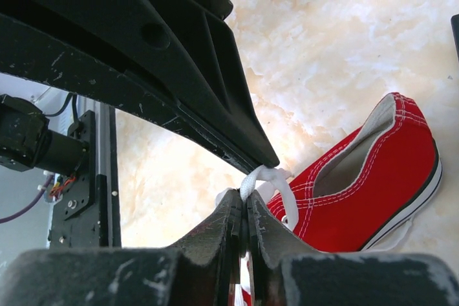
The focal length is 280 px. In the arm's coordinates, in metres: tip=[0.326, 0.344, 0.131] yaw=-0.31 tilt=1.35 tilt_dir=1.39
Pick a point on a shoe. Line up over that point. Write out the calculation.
Shoe: at (370, 184)
Where the gripper would land: (310, 232)
Offset right in the image: about 0.059 m
Offset up in the image: about 0.014 m
Image right, in the arm's axes = (cos(yaw), sin(yaw)) = (cos(-0.31), sin(-0.31)) = (0.952, -0.305)
Image up, in the arm's axes = (-sin(yaw), cos(yaw)) = (0.305, 0.952)
Move = offset right * image right + offset up * image up = 0.059 * (0.952, -0.305) + 0.014 * (0.305, 0.952) = (0.060, -0.005) m
Target = tip + move = (0.326, 0.344) + (0.060, -0.005) = (0.386, 0.339) m
Length of the move = sqrt(0.060^2 + (-0.005)^2) = 0.060 m
Lined up before moving (within 0.02 m)? 0.060 >= 0.02, so no
